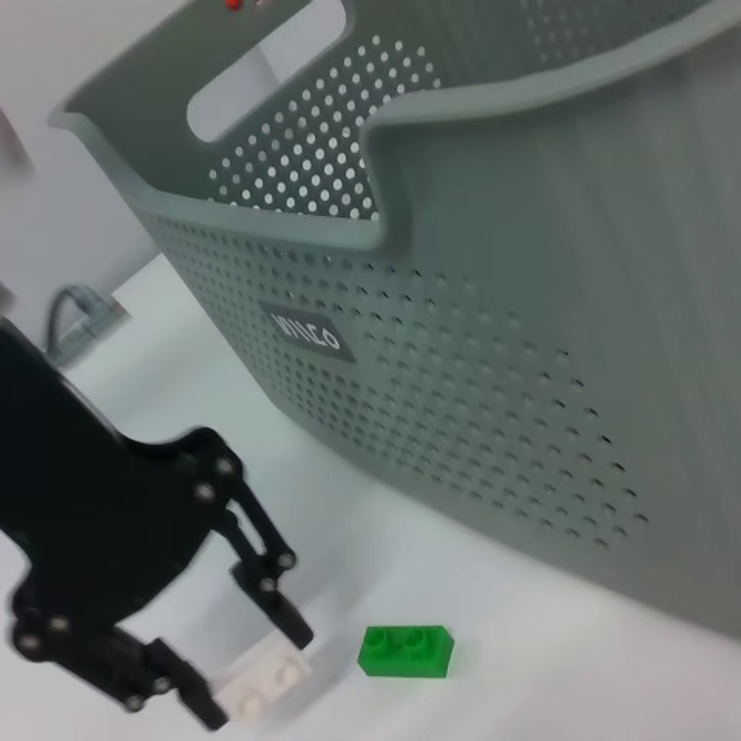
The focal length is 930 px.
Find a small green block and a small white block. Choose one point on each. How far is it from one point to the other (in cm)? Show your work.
Small green block: at (392, 652), depth ~ 33.5 cm
Small white block: at (272, 667), depth ~ 33.1 cm
Gap across the image ~ 4.3 cm
Depth gap = 33.5 - 33.1 = 0.4 cm
Distance = sqrt(gap across the image**2 + depth gap**2) = sqrt(4.3**2 + 0.4**2) = 4.3 cm
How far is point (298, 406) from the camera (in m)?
0.440
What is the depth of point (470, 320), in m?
0.247
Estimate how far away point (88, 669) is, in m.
0.291
